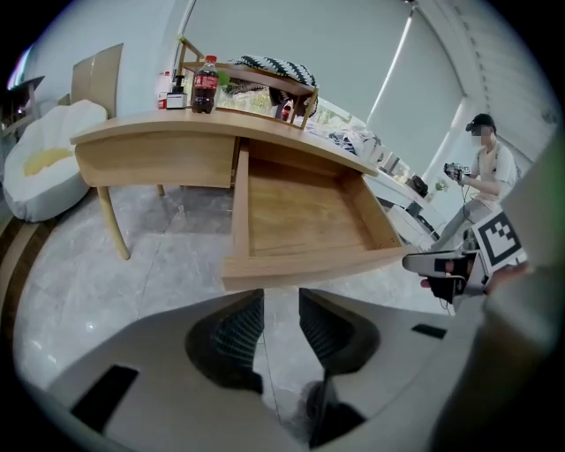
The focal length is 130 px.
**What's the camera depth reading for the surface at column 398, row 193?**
158.5 cm

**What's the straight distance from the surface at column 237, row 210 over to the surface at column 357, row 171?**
39.3 cm

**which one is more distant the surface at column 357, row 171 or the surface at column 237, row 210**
the surface at column 357, row 171

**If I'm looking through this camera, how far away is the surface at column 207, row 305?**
6.5 cm

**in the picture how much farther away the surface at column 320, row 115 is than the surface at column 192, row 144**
96.1 cm

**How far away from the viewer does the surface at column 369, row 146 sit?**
102.2 cm

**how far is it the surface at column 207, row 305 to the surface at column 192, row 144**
26.0 cm

